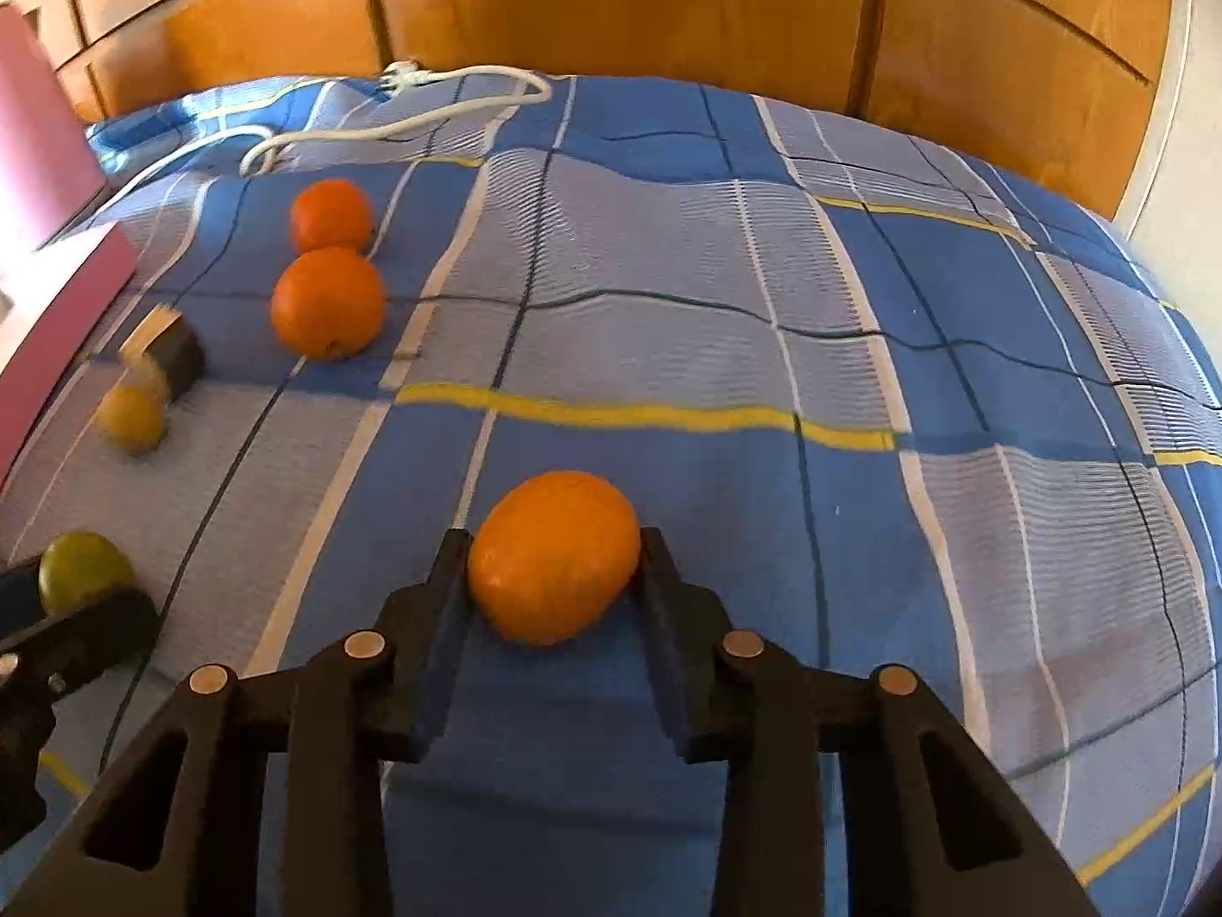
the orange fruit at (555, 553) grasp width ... 0.031 m
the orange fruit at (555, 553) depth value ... 0.097 m
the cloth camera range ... 0.150 m
